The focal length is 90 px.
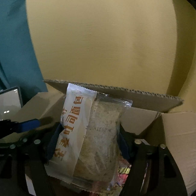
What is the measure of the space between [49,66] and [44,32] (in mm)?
88

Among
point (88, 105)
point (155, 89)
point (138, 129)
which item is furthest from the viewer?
point (138, 129)

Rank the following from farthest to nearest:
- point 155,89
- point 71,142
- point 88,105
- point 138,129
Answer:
point 138,129, point 155,89, point 88,105, point 71,142

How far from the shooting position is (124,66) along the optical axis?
0.176 metres

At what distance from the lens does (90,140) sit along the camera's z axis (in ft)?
0.295

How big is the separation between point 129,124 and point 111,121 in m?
0.172

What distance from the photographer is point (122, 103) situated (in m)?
0.129

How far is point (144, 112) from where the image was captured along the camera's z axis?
21.6 cm

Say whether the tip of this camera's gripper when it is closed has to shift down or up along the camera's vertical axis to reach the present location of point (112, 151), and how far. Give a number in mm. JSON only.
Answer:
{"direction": "down", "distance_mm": 19}

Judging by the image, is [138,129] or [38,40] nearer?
[38,40]

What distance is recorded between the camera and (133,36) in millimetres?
137

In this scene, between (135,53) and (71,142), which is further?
(135,53)

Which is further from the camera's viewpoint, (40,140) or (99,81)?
(99,81)

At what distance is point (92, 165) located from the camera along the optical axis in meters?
0.080

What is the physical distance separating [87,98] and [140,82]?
140 millimetres

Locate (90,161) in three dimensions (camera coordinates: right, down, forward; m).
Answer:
(-0.006, 0.068, 0.082)

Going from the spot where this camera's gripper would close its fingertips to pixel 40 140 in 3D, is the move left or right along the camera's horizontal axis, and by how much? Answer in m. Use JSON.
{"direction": "left", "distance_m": 0.041}

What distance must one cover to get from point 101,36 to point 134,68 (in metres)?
0.094

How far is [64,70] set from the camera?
0.670ft

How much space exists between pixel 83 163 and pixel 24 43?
338mm

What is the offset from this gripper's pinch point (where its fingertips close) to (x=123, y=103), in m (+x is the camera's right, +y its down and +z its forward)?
(0.049, -0.030, 0.002)

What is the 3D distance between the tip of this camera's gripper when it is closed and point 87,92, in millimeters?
45

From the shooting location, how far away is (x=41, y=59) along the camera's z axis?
0.190 m

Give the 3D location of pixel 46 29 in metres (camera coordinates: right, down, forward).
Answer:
(-0.102, -0.147, 0.132)

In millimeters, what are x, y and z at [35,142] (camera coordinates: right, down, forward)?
(-56, 41, 64)

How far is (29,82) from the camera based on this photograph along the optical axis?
27.0cm

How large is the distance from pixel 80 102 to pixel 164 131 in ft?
0.607
